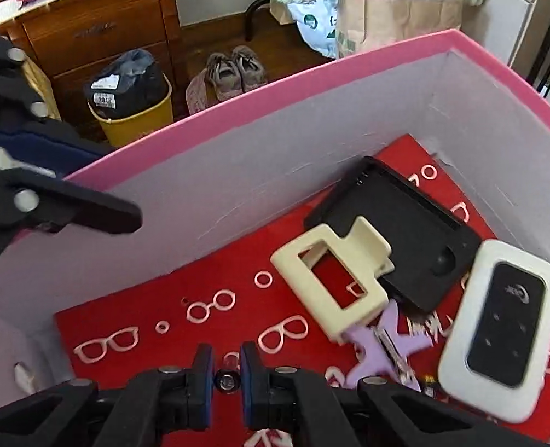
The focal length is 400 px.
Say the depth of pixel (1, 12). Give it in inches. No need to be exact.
Close to 29 inches.
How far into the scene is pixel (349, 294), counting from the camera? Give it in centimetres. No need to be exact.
Pixel (349, 294) sits about 20 centimetres away.
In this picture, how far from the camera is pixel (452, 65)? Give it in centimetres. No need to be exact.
21 centimetres from the camera.
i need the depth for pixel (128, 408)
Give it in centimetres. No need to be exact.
Its depth is about 7 centimetres.
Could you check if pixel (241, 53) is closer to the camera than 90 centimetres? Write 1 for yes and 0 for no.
0
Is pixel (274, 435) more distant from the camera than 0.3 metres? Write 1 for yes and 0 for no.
0
